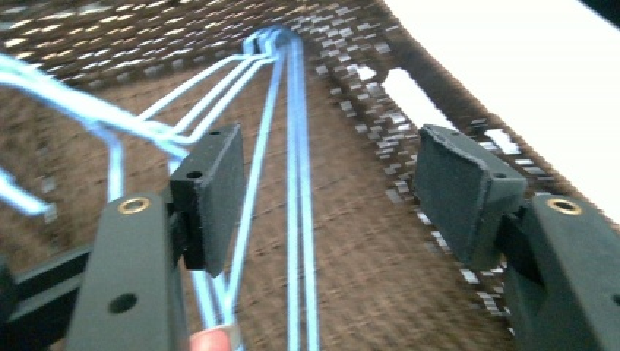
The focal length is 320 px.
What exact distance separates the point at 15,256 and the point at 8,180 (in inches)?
1.84

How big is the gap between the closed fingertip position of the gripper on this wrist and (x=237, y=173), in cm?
2.9

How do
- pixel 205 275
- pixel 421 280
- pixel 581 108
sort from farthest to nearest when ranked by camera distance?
pixel 581 108 > pixel 421 280 > pixel 205 275

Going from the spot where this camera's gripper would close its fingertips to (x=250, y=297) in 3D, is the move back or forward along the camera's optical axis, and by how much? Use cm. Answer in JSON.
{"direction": "forward", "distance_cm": 10.5}

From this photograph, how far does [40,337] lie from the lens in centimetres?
6.3

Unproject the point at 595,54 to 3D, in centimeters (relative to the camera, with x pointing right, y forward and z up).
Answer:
(42.7, 47.1, 18.0)

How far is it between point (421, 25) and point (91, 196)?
1.422ft

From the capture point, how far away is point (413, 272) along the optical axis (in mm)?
241

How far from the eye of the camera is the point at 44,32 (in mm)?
240

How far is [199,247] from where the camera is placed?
0.272ft

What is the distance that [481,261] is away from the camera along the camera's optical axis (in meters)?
0.09

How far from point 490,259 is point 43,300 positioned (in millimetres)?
104

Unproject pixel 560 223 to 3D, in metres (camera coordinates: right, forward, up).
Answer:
(0.053, 0.067, -0.010)

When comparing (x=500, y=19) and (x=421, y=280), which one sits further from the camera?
(x=500, y=19)

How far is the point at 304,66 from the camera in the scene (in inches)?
13.26

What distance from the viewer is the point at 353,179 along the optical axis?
10.83 inches

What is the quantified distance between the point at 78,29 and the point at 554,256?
32.5 cm

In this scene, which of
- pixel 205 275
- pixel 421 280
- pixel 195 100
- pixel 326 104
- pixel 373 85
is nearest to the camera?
pixel 205 275

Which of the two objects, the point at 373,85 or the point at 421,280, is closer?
the point at 421,280

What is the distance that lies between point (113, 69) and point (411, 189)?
0.28m

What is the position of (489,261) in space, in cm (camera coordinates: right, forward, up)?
(4.9, 8.6, -2.3)

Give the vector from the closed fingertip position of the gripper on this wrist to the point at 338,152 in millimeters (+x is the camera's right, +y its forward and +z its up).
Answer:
(21, 180, 16)

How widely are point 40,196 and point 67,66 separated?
12.1 cm

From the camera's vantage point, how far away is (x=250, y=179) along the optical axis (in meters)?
0.26

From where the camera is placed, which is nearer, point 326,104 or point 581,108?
point 326,104

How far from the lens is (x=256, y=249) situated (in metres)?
0.23

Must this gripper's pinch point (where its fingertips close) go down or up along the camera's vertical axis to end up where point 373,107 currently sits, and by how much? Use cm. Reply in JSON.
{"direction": "up", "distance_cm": 5.3}
